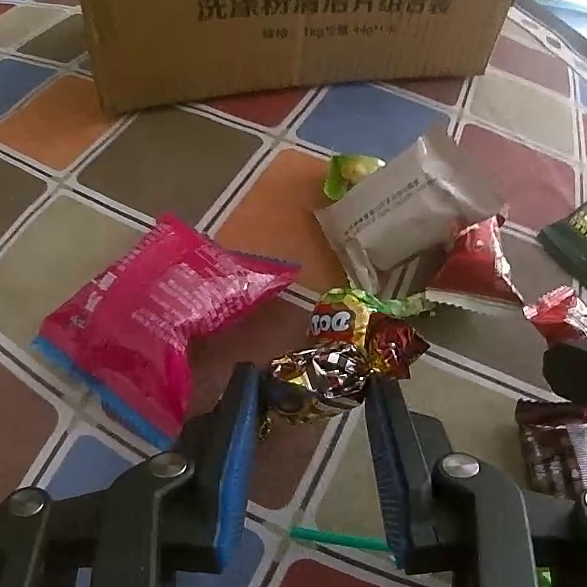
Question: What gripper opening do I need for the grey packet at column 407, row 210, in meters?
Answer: Around 0.033 meters.

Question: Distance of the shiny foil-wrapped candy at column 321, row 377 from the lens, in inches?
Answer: Around 4.5 inches.

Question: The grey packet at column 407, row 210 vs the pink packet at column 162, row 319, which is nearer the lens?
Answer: The pink packet.

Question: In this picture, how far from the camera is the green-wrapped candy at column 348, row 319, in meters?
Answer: Around 0.136 meters.

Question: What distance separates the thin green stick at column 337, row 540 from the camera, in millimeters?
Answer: Around 115 millimeters.

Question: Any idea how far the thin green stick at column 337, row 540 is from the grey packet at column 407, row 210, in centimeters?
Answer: Around 10.5 centimeters.

